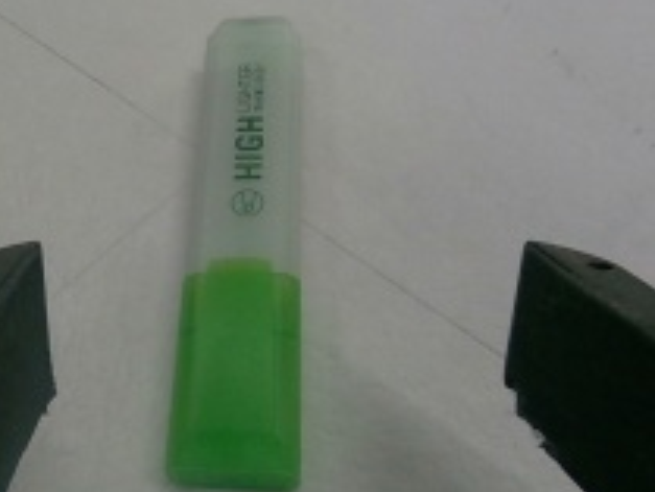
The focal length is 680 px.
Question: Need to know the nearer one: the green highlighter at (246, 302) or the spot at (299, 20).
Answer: green highlighter at (246, 302)

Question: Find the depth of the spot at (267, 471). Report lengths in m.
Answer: 0.115

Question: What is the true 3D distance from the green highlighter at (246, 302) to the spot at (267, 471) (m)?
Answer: 0.031

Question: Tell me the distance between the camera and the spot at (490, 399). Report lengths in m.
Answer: 0.138

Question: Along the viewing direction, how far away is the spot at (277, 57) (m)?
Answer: 0.169

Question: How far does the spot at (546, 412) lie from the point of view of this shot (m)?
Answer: 0.093

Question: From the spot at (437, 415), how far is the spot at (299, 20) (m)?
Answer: 0.121

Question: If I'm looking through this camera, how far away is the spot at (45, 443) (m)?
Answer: 0.126

